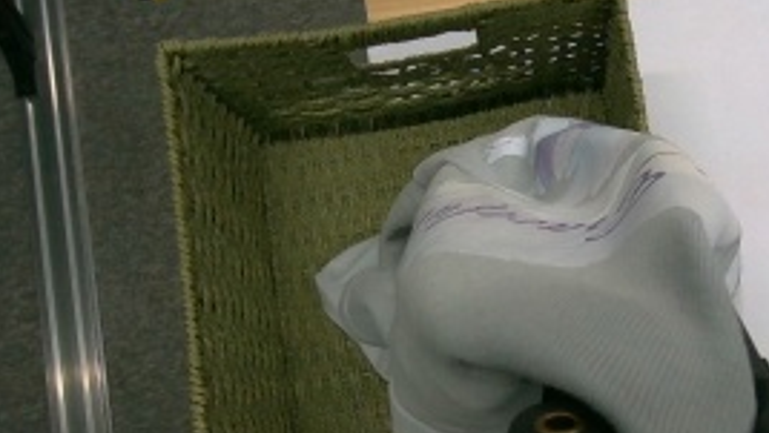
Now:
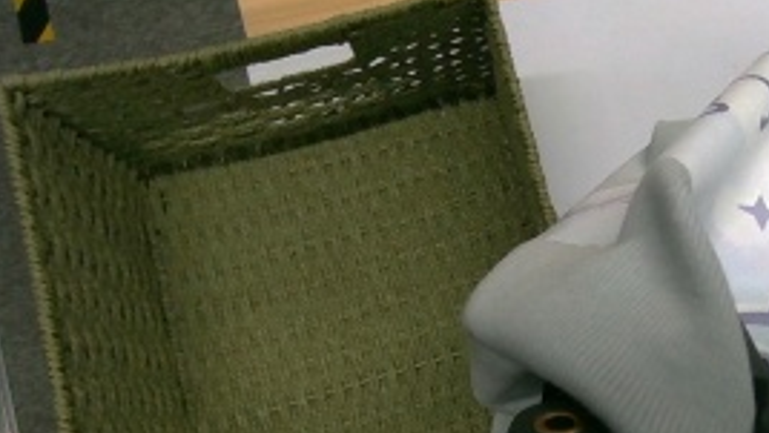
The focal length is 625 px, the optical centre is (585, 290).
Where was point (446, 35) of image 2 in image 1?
[568, 29]
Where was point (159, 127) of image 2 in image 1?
[287, 97]
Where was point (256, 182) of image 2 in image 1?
[367, 155]
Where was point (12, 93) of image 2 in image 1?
[172, 57]
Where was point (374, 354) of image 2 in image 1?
hidden
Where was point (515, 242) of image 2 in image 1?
hidden
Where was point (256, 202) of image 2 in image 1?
[366, 174]
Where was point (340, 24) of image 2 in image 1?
[472, 12]
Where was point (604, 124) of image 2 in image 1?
[706, 127]
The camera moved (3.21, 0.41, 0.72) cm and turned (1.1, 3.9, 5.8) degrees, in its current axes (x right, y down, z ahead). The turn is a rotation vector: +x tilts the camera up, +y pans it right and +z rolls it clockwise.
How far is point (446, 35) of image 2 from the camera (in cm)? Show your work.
Match in image 1: (568, 29)
Lens distortion: small
Corrected for the turn = (568, 29) rotated by (-1.1, -3.9, -5.8) degrees = (500, 47)
Parallax in x = 500 - 446 = 54 px
Pixels from centre = 500 - 585 = -85 px
Depth = (focal length * move right - pixels from centre * move ahead) / parallax = (625 * 3.21 - (-85) * 0.72) / 54 = (2006.25 - (-61.2)) / 54 = 2067.45 / 54 = 38.3 cm
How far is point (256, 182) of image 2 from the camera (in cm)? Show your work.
Match in image 1: (367, 155)
Lens distortion: small
Corrected for the turn = (367, 155) rotated by (-1.1, -3.9, -5.8) degrees = (307, 189)
Parallax in x = 307 - 256 = 51 px
Pixels from centre = 307 - 585 = -278 px
Depth = (focal length * move right - pixels from centre * move ahead) / parallax = (625 * 3.21 - (-278) * 0.72) / 51 = (2006.25 - (-200.16)) / 51 = 2206.41 / 51 = 43.3 cm
